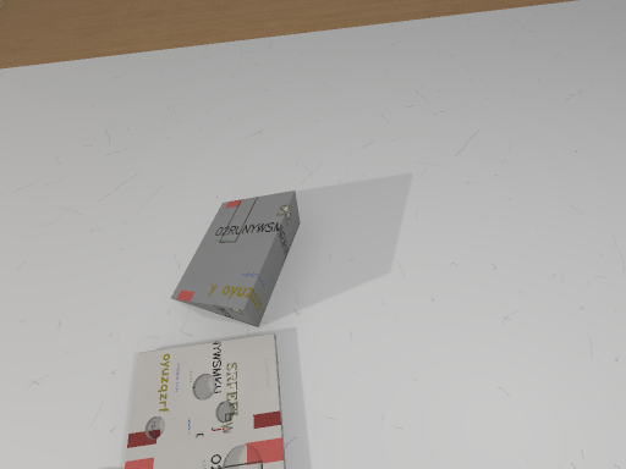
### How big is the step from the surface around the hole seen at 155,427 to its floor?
4 millimetres

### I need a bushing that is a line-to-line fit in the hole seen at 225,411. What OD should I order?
14 millimetres

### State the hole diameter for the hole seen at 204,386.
18 millimetres

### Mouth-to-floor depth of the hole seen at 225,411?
6 millimetres

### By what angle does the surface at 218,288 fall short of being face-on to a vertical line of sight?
32°

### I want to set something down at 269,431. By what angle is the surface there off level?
0°

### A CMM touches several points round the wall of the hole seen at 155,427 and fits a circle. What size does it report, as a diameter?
14 millimetres

